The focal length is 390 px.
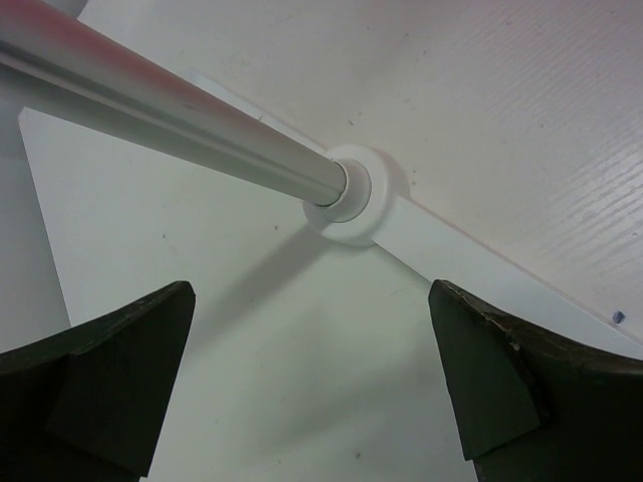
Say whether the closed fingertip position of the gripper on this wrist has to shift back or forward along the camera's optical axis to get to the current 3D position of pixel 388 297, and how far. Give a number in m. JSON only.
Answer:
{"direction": "forward", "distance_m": 0.079}

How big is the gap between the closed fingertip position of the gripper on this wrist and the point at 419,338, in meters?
0.10

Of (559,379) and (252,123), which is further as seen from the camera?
(252,123)

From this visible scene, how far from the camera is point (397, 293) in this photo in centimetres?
22.6

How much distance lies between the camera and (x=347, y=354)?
0.787 ft

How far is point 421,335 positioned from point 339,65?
178 mm

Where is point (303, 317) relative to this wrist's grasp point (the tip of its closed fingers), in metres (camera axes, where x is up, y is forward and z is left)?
(-0.035, 0.110, 0.005)

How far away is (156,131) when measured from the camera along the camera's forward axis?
11.4 cm

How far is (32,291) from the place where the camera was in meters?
0.50

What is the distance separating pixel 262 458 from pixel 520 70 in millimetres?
285

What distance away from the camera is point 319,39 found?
0.883 ft

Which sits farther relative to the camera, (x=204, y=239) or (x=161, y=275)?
(x=161, y=275)

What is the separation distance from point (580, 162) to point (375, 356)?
5.75 inches

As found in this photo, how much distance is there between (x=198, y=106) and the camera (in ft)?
0.40

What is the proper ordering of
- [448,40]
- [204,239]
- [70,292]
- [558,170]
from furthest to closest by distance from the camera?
[70,292] > [204,239] > [448,40] > [558,170]

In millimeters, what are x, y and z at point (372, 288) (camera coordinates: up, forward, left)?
(-29, 235, -31)

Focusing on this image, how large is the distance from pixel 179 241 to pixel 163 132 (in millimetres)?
233

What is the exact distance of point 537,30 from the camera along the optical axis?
7.73 inches

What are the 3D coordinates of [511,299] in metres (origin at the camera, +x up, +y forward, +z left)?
(-0.028, 0.178, -0.087)

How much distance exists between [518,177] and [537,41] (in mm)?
69

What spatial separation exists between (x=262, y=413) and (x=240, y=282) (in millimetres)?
93

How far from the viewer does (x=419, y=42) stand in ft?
0.76

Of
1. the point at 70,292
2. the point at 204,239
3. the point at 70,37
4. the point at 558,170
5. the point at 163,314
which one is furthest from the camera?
the point at 70,292

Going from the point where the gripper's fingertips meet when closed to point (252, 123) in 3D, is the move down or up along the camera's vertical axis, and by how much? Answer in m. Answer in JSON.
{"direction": "up", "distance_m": 0.058}

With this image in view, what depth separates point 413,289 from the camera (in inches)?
8.67

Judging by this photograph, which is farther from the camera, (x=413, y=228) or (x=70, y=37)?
(x=413, y=228)

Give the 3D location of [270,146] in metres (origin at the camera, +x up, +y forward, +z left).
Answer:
(0.035, 0.150, 0.019)
